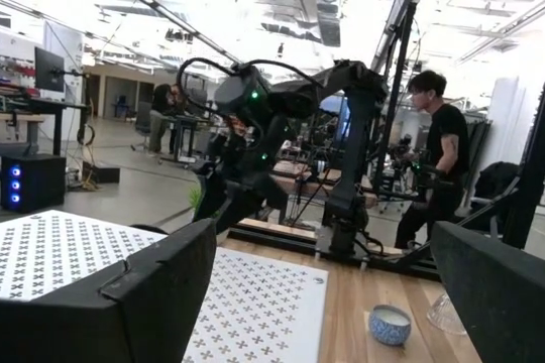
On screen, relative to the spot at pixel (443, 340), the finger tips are higher.
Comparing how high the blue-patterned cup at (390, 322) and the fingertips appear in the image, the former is lower.
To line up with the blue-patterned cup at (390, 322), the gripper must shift right.
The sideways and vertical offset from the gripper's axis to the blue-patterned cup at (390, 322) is 5.1 in right and 11.7 in down.
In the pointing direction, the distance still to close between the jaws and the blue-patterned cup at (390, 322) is 11.2 in.
